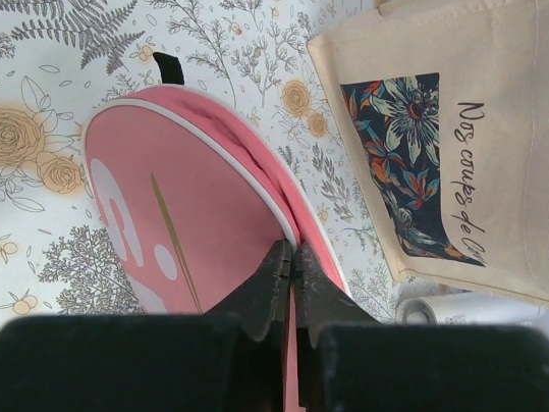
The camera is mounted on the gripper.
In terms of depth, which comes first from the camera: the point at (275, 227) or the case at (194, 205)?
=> Going with the point at (275, 227).
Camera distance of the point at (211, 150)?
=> 157 mm from the camera.
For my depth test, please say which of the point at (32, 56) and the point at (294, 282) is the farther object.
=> My answer is the point at (32, 56).
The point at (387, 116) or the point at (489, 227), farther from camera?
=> It would be the point at (387, 116).
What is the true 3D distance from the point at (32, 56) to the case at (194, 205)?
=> Somewhere around 205 mm.
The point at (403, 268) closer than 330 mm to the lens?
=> No
